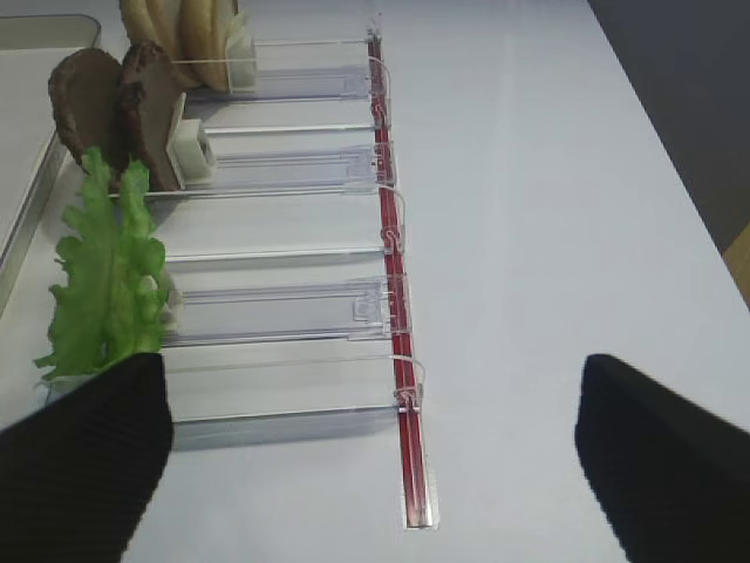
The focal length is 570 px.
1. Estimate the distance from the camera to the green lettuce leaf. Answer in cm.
25.7 cm, roughly.
